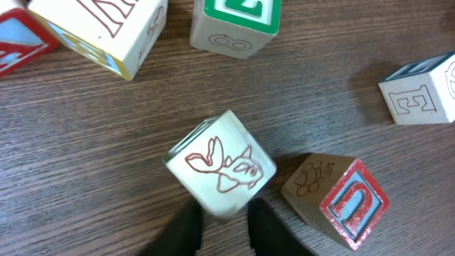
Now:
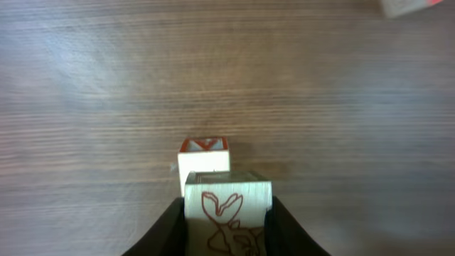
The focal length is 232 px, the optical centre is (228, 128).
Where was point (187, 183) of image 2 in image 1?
moved
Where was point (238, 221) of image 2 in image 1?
moved
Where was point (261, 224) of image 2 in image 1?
moved
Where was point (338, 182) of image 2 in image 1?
out of view
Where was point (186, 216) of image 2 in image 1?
on the gripper
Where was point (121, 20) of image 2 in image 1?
out of view
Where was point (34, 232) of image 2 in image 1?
out of view
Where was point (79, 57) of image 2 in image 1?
out of view
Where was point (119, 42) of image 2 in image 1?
out of view
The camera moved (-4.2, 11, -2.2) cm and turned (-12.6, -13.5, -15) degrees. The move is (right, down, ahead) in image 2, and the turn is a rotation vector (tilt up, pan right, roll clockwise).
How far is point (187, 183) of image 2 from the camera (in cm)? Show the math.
In image 1: it moved, so can't triangulate
Depth by eye ≈ 8.3 cm
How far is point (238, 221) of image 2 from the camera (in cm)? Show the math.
In image 1: it moved, so can't triangulate
Depth by eye ≈ 8.2 cm
